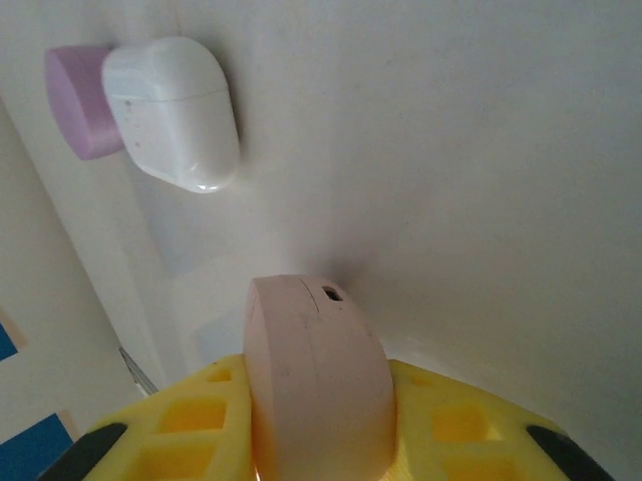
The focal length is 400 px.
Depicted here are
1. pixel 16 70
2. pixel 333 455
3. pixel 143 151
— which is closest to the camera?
pixel 333 455

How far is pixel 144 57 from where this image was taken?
10.4 cm

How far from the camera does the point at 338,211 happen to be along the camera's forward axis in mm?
100

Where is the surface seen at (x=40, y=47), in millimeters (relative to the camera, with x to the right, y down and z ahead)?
(-184, -127, 257)

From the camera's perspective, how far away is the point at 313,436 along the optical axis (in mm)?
68

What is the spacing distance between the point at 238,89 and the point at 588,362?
0.10m

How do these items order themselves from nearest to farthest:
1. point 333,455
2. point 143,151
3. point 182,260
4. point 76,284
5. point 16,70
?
point 333,455
point 143,151
point 182,260
point 16,70
point 76,284

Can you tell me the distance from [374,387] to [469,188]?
40 millimetres

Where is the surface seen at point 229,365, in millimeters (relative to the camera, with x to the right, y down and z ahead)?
(-20, 27, 86)

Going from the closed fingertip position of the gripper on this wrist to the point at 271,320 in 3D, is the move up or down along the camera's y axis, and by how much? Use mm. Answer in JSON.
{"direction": "up", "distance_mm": 18}

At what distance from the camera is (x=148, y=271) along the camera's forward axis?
11.18 inches

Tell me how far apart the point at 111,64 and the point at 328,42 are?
0.261 feet

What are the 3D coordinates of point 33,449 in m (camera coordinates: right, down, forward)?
(-0.463, 0.339, 0.634)

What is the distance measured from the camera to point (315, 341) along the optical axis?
7.5 centimetres

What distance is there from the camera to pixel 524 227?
0.215 ft

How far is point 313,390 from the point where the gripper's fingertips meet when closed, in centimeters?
2.5

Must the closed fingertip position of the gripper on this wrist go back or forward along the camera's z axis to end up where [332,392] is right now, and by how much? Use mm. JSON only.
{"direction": "back", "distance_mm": 23}

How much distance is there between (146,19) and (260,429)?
0.443 feet

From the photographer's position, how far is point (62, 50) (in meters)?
0.15

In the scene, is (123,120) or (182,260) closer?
(123,120)

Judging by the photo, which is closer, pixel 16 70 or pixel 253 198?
pixel 253 198

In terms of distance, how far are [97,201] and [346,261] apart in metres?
0.29

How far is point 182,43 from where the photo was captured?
10.3 cm

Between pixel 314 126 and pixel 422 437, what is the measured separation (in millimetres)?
68

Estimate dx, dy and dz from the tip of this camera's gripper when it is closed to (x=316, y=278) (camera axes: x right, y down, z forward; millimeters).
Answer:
(-2, -24, 3)

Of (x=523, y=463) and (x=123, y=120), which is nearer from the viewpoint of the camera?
(x=523, y=463)

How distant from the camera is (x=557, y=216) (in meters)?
0.06
